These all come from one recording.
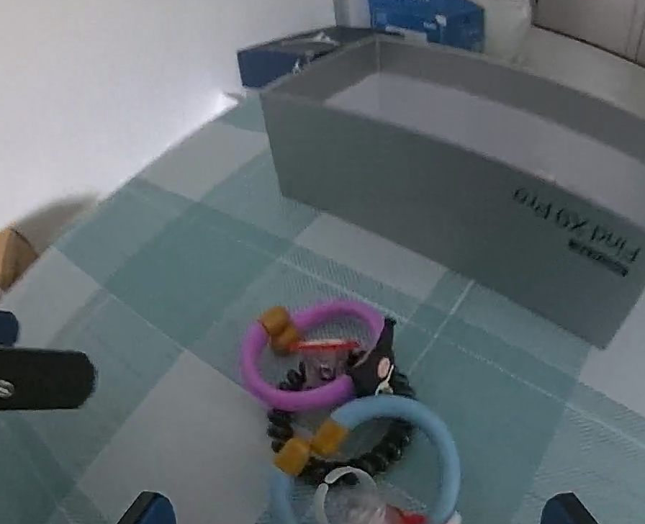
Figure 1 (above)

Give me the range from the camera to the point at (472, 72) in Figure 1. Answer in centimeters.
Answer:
Approximately 22.1 centimeters.
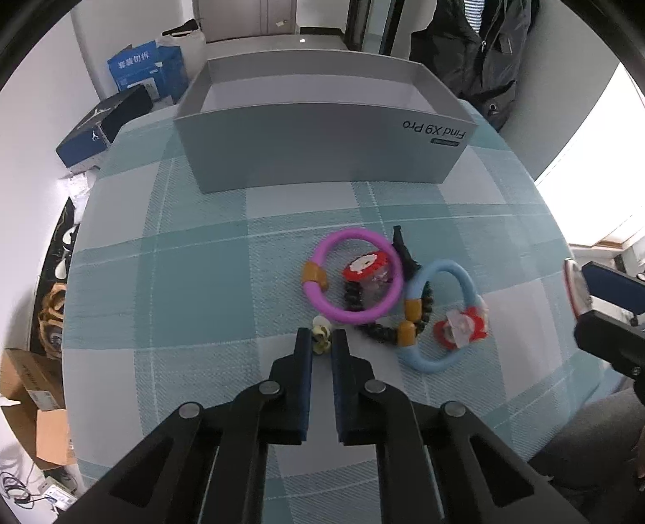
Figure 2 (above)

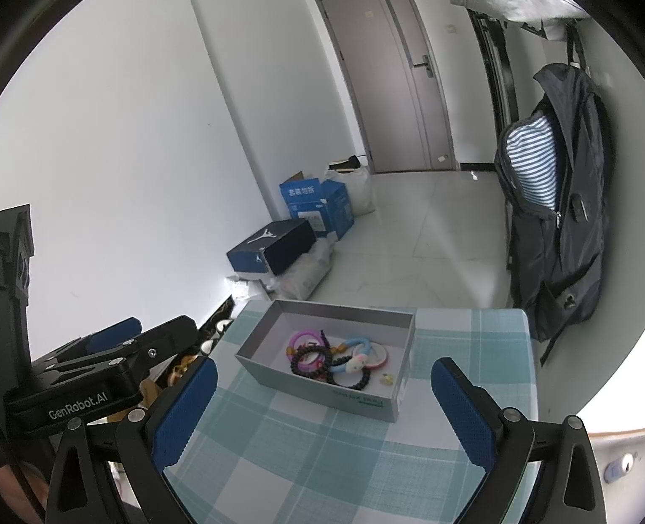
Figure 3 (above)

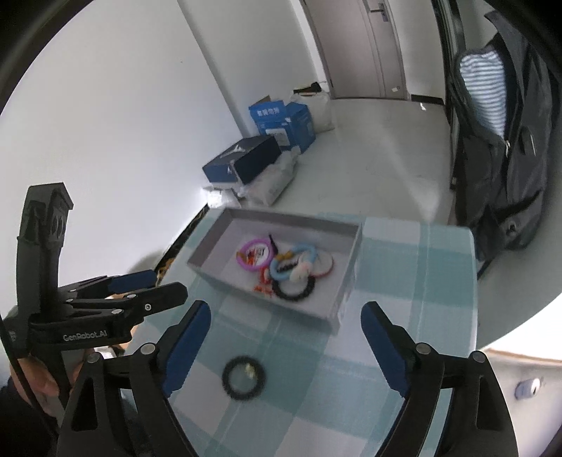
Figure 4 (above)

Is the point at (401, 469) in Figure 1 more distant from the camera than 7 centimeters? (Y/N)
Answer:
Y
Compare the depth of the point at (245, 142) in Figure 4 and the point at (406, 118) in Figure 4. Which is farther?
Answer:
The point at (406, 118) in Figure 4 lies farther out.
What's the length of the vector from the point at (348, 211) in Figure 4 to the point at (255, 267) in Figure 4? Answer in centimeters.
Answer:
approx 70.8 centimeters
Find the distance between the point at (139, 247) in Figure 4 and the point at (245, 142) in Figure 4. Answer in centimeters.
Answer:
About 79.1 centimeters, straight-line.
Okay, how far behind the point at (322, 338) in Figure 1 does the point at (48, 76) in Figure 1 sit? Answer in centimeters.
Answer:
54.7 centimeters, approximately.
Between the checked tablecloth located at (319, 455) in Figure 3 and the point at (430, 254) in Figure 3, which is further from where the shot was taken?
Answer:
My answer is the point at (430, 254) in Figure 3.
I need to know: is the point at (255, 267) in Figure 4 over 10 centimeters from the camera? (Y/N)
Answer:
Y
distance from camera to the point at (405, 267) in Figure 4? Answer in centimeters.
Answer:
It's about 21.7 centimeters away.
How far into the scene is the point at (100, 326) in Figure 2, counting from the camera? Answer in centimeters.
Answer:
That's 11.0 centimeters.
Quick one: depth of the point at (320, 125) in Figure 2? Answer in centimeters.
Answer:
Approximately 12.5 centimeters.
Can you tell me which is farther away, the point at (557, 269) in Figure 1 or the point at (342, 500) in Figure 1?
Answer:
It would be the point at (557, 269) in Figure 1.
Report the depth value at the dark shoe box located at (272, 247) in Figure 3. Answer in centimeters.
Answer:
The dark shoe box located at (272, 247) in Figure 3 sits about 105.1 centimeters away.
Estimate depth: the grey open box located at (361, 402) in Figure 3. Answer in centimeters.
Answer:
Approximately 20.6 centimeters.
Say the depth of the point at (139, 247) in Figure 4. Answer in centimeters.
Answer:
Roughly 85.1 centimeters from the viewpoint.
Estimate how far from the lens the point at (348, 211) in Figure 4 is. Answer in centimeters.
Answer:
Maybe 88.5 centimeters.
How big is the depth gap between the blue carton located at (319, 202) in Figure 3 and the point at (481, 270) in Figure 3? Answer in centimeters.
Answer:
About 42.6 centimeters.
